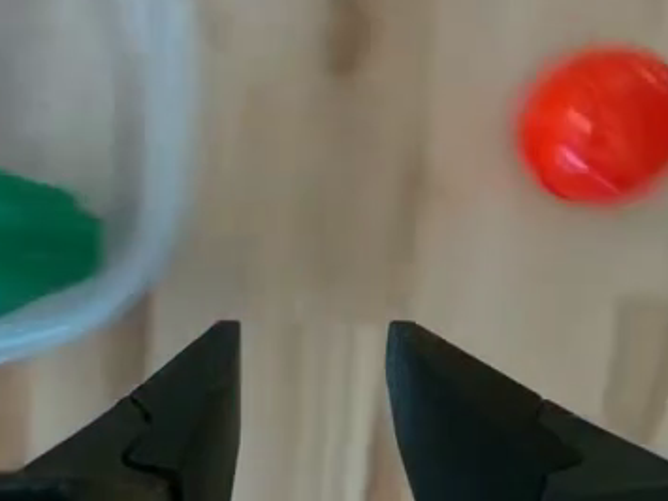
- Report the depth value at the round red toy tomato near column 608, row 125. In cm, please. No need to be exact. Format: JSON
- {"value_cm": 21}
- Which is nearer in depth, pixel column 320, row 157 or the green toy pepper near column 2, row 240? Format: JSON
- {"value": "green toy pepper near column 2, row 240"}
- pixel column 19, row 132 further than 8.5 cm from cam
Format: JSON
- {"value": true}
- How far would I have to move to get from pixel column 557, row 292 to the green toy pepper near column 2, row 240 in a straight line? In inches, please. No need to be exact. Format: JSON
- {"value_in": 8}
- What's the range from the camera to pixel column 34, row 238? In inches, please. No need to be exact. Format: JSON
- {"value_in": 7}
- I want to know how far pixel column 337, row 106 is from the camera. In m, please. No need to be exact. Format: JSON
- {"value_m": 0.22}
